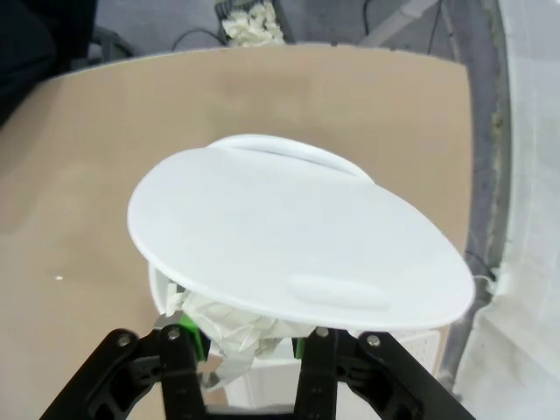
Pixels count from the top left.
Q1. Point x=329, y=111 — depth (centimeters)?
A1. Around 28.5 centimeters

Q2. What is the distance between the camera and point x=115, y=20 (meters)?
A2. Around 0.941 meters

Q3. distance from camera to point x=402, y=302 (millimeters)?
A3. Around 71 millimeters

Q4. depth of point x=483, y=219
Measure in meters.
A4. Around 1.291 meters

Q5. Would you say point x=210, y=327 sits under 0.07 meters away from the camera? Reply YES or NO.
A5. NO

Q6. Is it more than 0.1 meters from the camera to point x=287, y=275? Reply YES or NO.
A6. NO

